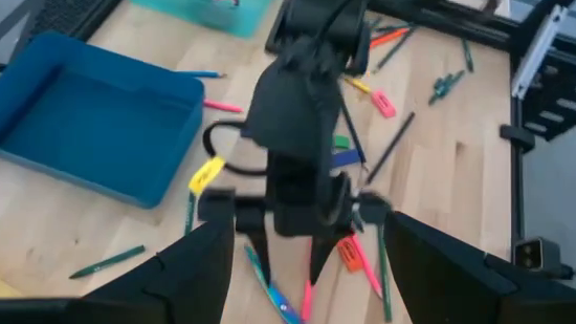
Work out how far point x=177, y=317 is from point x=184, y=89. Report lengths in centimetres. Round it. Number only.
47
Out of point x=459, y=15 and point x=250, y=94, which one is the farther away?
point x=459, y=15
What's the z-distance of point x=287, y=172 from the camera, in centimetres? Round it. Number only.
28
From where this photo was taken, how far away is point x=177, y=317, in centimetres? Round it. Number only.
6
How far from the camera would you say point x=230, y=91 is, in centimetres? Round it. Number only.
55
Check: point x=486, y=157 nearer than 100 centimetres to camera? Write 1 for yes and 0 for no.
1
